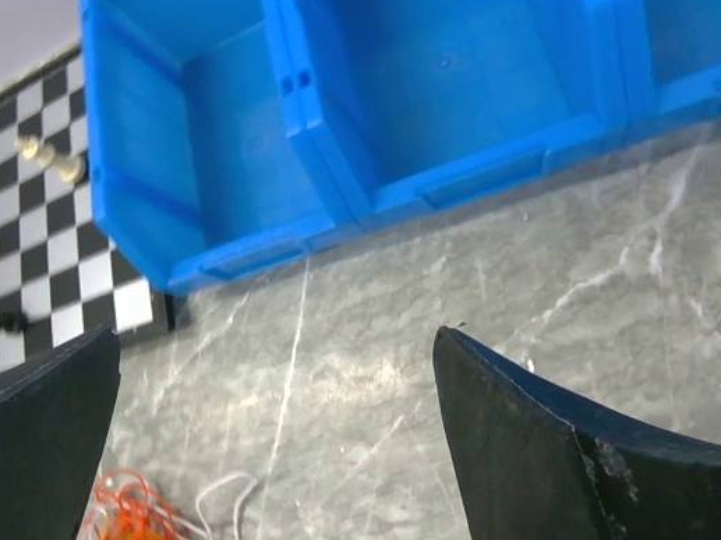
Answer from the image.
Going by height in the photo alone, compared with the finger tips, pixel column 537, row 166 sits higher.
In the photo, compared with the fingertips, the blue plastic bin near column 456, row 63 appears higher.
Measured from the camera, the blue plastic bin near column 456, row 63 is 38.2 centimeters away.
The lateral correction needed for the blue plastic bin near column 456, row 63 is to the right.
